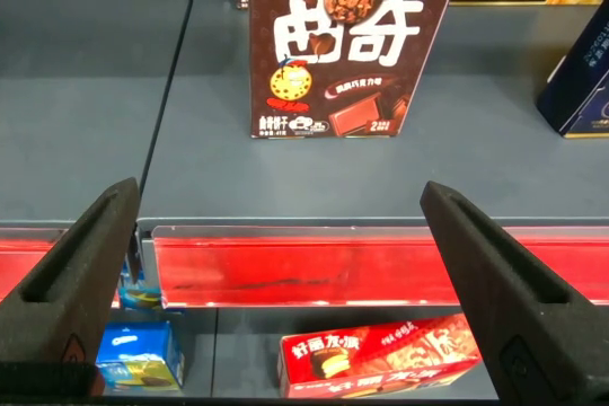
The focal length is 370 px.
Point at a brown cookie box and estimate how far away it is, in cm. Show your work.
Position in the image: (349, 68)
Edge pixels: (250, 69), (423, 69)
Size in pixels = 423 - 250 = 173 px
Physical size ≈ 8.7 cm
Depth = focal length * physical size / size in pixels = 370 * 8.7 / 173 = 18.6 cm
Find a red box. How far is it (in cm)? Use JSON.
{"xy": [382, 355], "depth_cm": 44.0}
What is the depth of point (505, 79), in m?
0.256
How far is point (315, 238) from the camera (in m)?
0.180
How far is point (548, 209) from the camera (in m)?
0.185
